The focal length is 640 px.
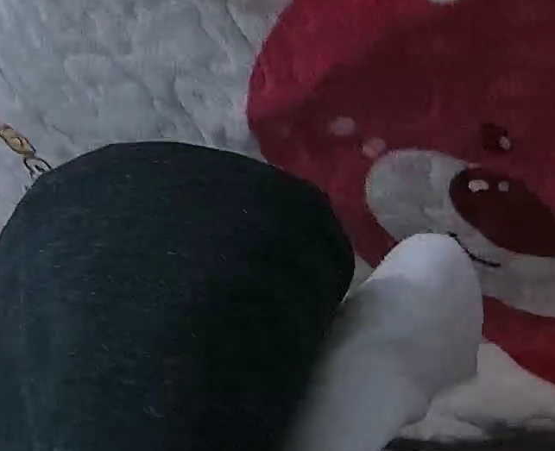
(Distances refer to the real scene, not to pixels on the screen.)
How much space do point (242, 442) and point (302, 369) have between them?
2.1 centimetres

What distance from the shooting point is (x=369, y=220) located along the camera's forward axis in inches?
11.53

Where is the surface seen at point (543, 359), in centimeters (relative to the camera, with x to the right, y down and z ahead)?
(13.4, 5.8, 29.5)

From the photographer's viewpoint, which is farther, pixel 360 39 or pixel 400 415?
pixel 360 39

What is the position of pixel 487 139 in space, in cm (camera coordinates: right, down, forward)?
(7.6, -3.3, 22.2)

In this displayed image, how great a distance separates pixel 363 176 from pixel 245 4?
88 mm

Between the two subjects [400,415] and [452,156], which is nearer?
[400,415]

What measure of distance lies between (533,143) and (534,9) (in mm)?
55

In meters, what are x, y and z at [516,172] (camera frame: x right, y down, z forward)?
(0.089, -0.022, 0.227)

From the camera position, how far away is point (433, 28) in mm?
194

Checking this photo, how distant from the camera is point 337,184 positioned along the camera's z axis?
0.282m

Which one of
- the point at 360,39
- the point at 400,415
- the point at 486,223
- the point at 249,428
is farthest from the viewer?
the point at 486,223

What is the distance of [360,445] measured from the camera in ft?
0.412

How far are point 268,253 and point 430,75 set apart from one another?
12.1 centimetres

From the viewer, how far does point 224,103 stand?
0.273m

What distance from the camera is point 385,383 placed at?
0.133 metres

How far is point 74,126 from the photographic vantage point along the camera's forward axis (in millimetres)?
349

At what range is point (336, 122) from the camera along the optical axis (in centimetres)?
25.2

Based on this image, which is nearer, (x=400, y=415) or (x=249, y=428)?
(x=249, y=428)

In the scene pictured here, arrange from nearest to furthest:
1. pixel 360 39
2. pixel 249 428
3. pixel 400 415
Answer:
1. pixel 249 428
2. pixel 400 415
3. pixel 360 39

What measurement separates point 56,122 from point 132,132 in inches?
2.47

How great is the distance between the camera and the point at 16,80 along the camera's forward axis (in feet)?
1.117

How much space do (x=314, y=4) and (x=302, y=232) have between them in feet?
0.369
